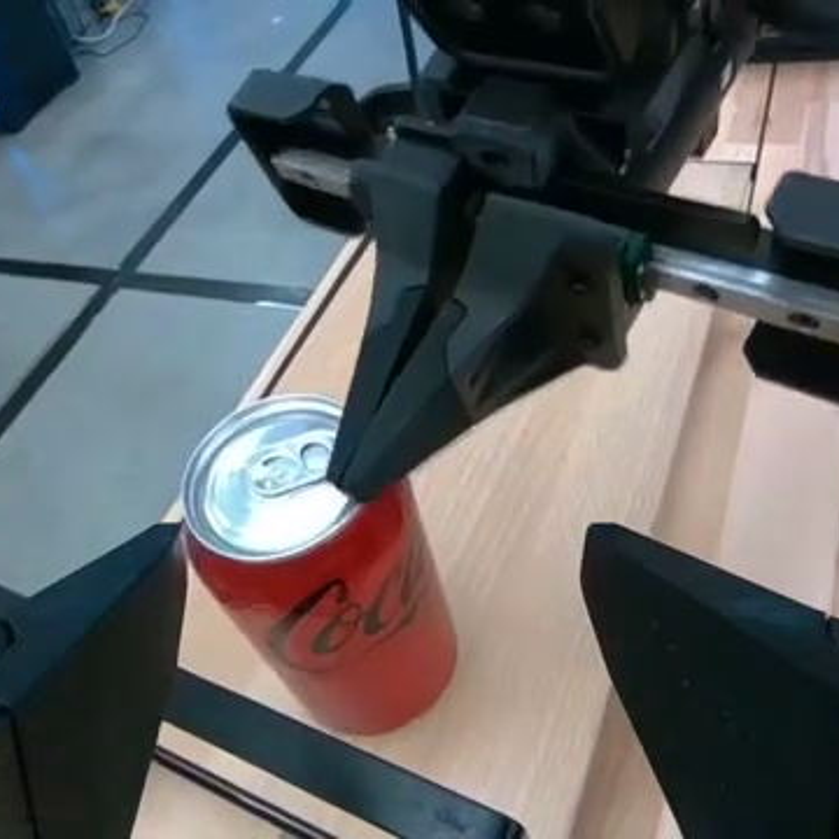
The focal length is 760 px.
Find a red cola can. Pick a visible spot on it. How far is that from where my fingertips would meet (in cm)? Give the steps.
Where the fingertips would meet: pixel (385, 558), depth ≈ 11.0 cm
Red cola can: pixel (329, 593), depth ≈ 19.5 cm
Ahead = object depth − fingertip depth = 19.5 − 11.0 = 8.5 cm
Right of the fingertips ≈ -0.6 cm
Down from the fingertips ≈ 2.4 cm
Straight-line distance = √(ahead² + right² + down²) = √(8.5² + (-0.6)² + 2.4²) = 8.9 cm
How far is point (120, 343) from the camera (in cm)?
189.7
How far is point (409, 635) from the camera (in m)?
0.228
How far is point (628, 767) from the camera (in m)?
0.275
